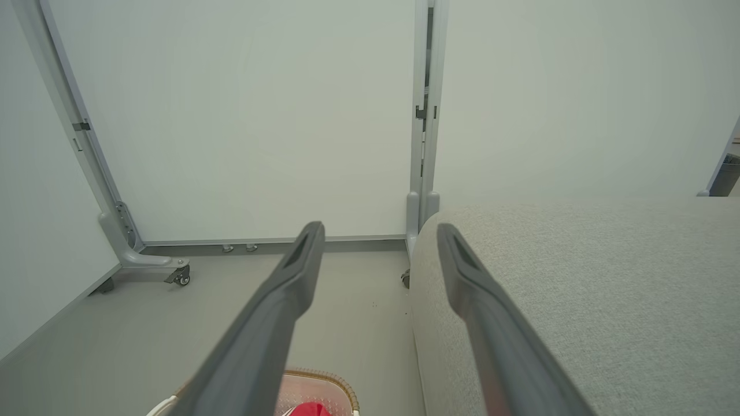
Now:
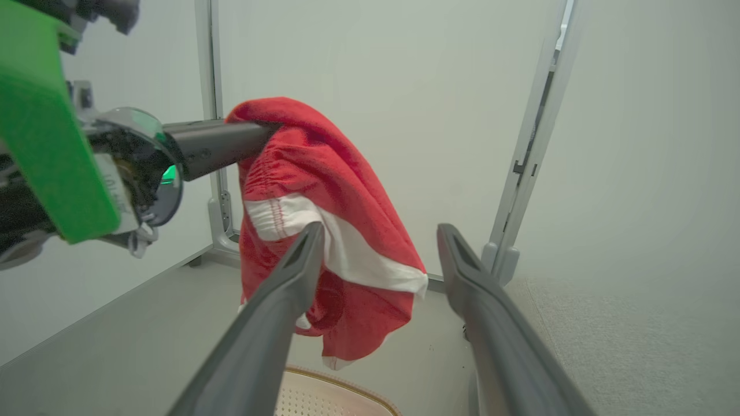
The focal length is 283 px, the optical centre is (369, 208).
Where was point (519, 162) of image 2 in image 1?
[419, 107]
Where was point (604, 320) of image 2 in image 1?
[501, 237]
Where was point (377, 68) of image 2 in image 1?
[253, 30]
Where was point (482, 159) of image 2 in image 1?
[385, 111]
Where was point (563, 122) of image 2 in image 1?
[452, 59]
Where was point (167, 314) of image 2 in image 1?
[84, 351]
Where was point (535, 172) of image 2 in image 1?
[436, 114]
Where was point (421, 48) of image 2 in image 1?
[295, 0]
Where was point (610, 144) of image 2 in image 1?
[497, 74]
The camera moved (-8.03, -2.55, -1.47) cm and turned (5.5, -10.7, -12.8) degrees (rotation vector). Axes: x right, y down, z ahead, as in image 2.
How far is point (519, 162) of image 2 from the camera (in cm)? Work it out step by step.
In image 1: (419, 107)
Lens distortion: small
With the camera's turn undone = (419, 107) rotated by (-5.5, 10.7, 12.8) degrees = (493, 151)
Parallax in x = 493 - 519 = -26 px
Pixels from centre = 493 - 369 = 124 px
Depth = (focal length * move right - pixels from centre * move ahead) / parallax = (283 * (-8.03) - 124 * (-1.47)) / (-26) = (-2272.49 - (-182.28)) / (-26) = -2090.21 / (-26) = 80.4 cm
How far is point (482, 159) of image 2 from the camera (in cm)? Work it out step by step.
In image 1: (385, 111)
Lens distortion: small
With the camera's turn undone = (385, 111) rotated by (-5.5, 10.7, 12.8) degrees = (456, 149)
Parallax in x = 456 - 482 = -26 px
Pixels from centre = 456 - 369 = 87 px
Depth = (focal length * move right - pixels from centre * move ahead) / parallax = (283 * (-8.03) - 87 * (-1.47)) / (-26) = (-2272.49 - (-127.89)) / (-26) = -2144.6 / (-26) = 82.5 cm
